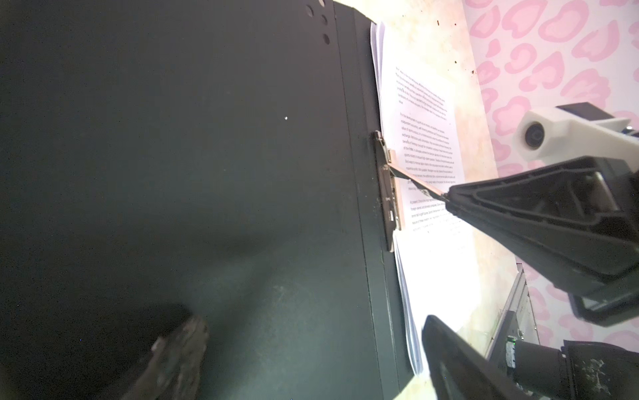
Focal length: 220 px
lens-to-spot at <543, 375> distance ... 12.2 in
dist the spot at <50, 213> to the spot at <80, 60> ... 2.1 in
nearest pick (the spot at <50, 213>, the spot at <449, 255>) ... The spot at <50, 213>
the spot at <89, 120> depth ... 3.3 in
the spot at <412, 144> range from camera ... 9.9 in
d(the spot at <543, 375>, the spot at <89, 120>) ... 20.8 in
